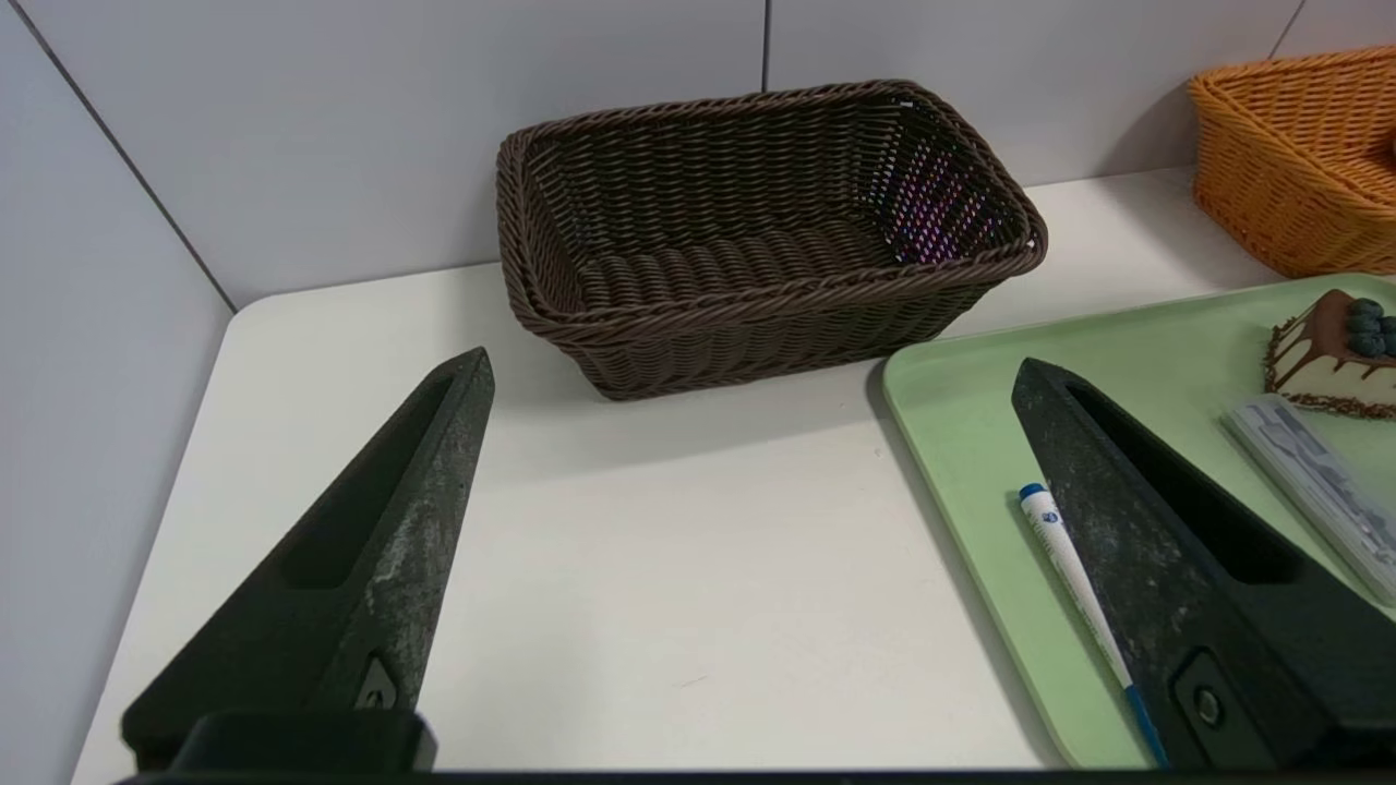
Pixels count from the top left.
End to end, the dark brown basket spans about 0.30 m.
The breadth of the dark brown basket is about 0.19 m.
